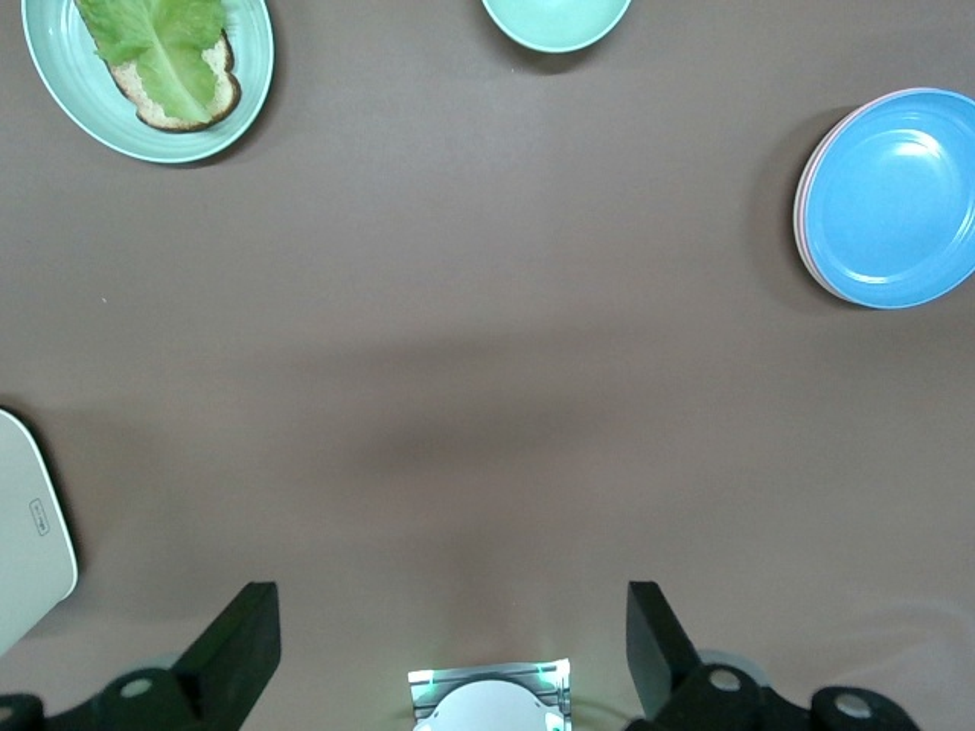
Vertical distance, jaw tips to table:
44 centimeters.
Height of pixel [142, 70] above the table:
3 centimeters.
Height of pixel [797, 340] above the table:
0 centimeters.
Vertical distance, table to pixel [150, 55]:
3 centimeters.
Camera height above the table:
59 centimeters.
